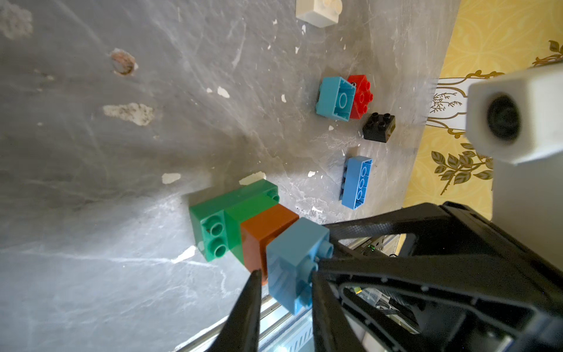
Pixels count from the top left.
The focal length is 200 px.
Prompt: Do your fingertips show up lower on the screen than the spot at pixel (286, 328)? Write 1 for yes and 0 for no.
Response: 0.

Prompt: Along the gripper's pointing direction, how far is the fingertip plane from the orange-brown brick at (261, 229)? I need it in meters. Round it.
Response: 0.02 m.

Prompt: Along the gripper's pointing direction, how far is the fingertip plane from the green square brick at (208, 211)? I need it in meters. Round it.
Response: 0.04 m.

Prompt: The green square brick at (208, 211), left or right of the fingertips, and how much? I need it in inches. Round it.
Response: Left: 2 in.

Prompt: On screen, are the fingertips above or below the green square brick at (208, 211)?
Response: Below.

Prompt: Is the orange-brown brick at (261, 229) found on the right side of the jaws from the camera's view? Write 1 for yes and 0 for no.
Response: 0

